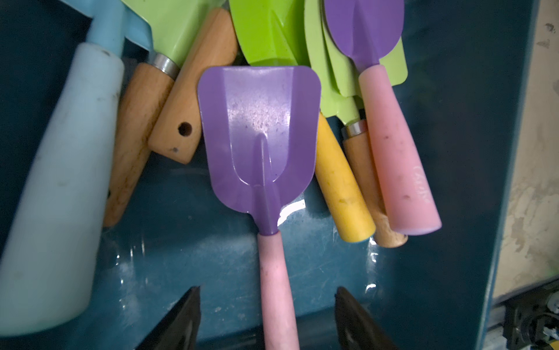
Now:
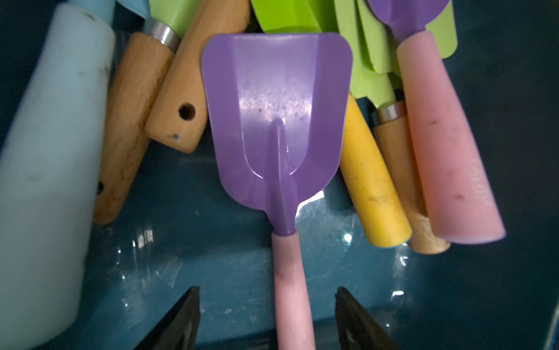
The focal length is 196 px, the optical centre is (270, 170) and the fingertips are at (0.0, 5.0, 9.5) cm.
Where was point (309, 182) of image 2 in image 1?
[290, 188]
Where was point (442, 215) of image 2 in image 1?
[395, 212]
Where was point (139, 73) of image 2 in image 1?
[143, 97]
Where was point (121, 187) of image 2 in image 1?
[124, 193]
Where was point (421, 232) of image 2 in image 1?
[383, 229]
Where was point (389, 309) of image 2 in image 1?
[364, 301]
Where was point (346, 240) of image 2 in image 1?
[324, 239]
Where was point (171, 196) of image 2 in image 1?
[167, 202]
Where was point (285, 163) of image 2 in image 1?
[269, 171]
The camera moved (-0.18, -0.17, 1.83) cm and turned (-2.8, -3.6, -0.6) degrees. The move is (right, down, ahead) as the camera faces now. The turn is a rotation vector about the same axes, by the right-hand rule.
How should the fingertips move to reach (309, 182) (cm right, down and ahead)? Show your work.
Match in image 1: (290, 188)
Lens distortion: small
With the camera's turn undone = (290, 188) rotated by (2.8, 3.6, 0.6) degrees = (302, 179)
Parallax in x = 302 − 309 = -7 px, too small to triangulate
Depth by eye ≈ 11.3 cm
Right of the camera = (x − centre x) × depth ÷ focal length = (309 − 270) × 11.3 ÷ 196 = 2.2 cm
Down from the camera = (y − centre y) × depth ÷ focal length = (182 − 170) × 11.3 ÷ 196 = 0.7 cm
Offset = (right, down, depth) − fingertips = (2.2, 0.7, 11.3) − (0.0, 5.0, 9.5) = (2.2, -4.3, 1.8) cm
Is that point where the fingertips would close? no
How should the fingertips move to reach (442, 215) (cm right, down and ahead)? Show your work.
Match in image 1: (395, 212)
Lens distortion: small
With the camera's turn undone = (395, 212) rotated by (2.8, 3.6, 0.6) degrees = (411, 205)
Parallax in x = 411 − 442 = -31 px
Pixels from centre = 411 − 270 = 141 px
Depth = (focal length × move right − pixels from centre × move ahead) ÷ parallax = (196 × (-0.18) − 141 × 1.83) ÷ (-31) = (-35.28 − 258.03) ÷ (-31) = -293.31 ÷ (-31) = 9.5 cm
Right of the camera = (x − centre x) × depth ÷ focal length = (442 − 270) × 9.5 ÷ 196 = 8.3 cm
Down from the camera = (y − centre y) × depth ÷ focal length = (215 − 170) × 9.5 ÷ 196 = 2.2 cm
Offset = (right, down, depth) − fingertips = (8.3, 2.2, 9.5) − (0.0, 5.0, 9.5) = (8.3, -2.8, 0.0) cm
Is that point where the fingertips would close? no
